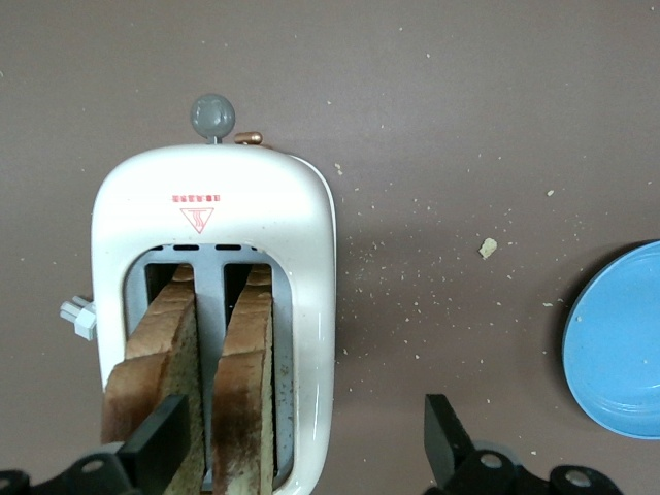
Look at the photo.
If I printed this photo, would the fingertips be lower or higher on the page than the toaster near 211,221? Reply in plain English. The fingertips are lower in the photo.
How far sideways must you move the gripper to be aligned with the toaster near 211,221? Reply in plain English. Around 5.1 centimeters left.
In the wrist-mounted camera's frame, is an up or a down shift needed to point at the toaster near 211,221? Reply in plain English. I'd say up.
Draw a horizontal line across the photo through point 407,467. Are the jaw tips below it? No.
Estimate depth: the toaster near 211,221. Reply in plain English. Maybe 20.1 centimeters.
